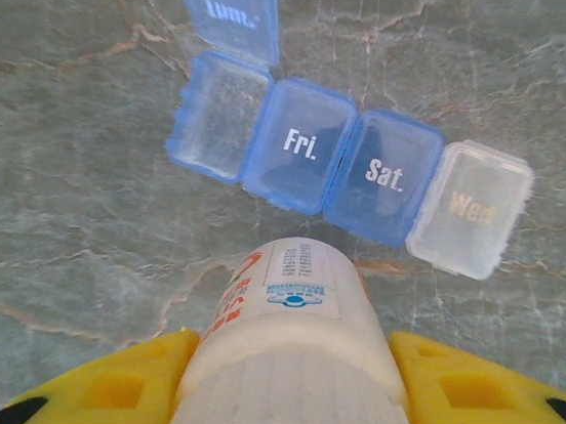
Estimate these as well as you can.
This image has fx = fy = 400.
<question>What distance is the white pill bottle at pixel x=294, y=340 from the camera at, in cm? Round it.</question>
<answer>7 centimeters, roughly.</answer>
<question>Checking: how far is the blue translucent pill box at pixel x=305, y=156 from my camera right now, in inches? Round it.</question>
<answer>5 inches.</answer>
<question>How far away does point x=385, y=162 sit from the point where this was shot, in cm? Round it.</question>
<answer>Its depth is about 13 centimeters.</answer>
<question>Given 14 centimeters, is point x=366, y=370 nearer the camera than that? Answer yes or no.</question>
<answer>Yes.</answer>
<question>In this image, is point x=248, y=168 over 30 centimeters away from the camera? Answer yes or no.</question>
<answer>No.</answer>
